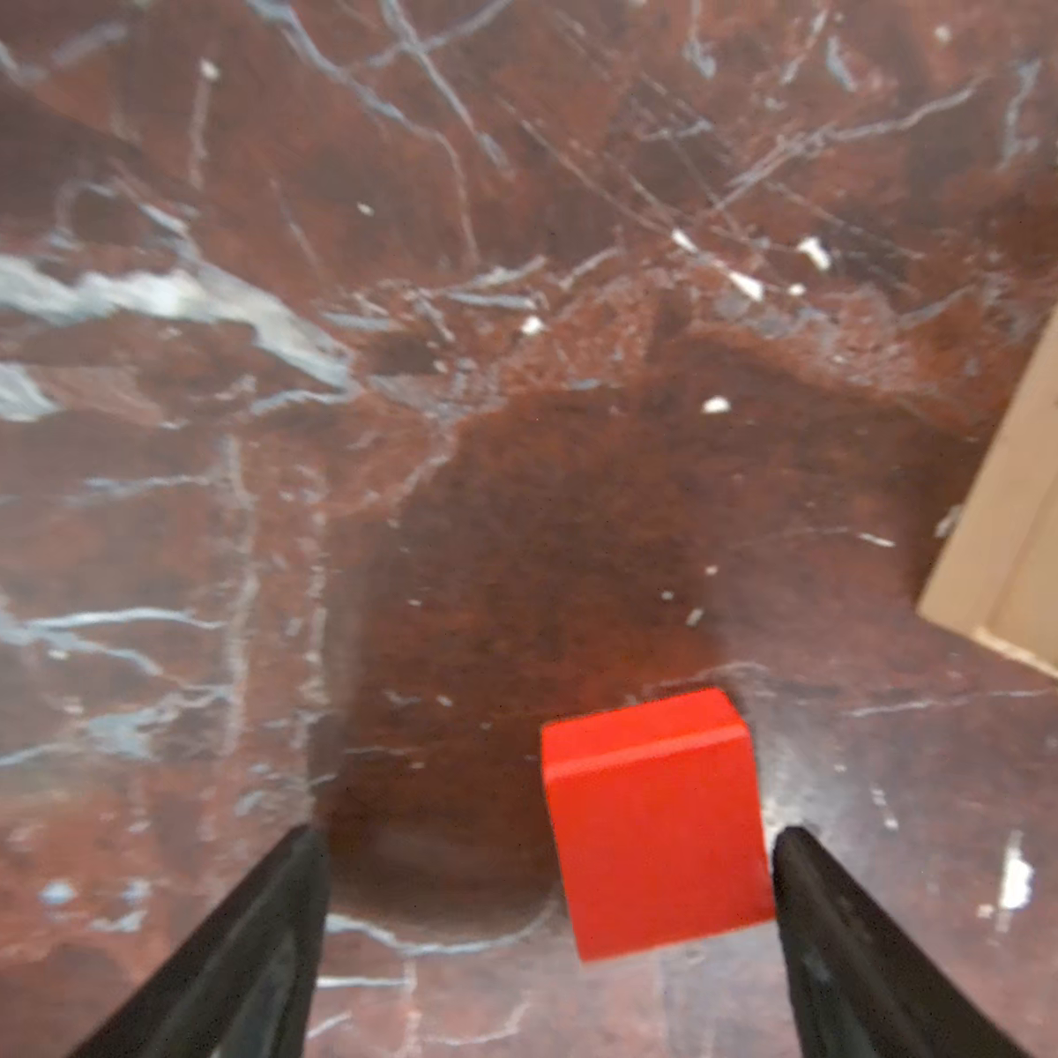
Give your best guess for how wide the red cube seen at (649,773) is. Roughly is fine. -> 29 mm
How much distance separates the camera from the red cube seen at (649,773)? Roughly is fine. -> 85 mm
